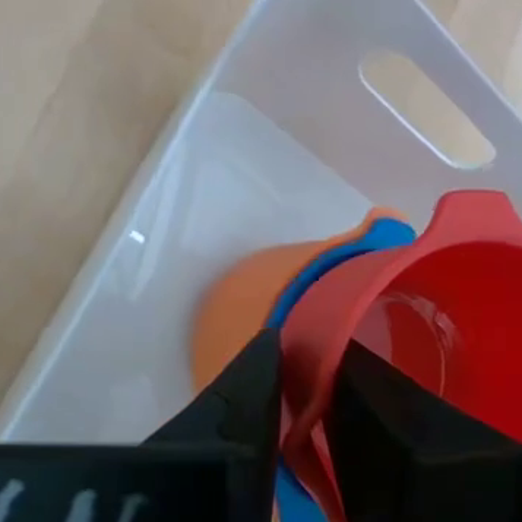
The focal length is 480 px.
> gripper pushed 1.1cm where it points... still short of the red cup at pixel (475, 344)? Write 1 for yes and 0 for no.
1
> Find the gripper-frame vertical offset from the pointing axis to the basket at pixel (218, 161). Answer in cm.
3.0cm up
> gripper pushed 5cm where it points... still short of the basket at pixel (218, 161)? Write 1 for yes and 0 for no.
1
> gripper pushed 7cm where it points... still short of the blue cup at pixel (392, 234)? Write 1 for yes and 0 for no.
0
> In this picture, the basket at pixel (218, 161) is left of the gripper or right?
left
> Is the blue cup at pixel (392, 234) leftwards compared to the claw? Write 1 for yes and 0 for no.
0
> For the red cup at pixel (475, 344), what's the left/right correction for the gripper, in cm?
5.4cm right
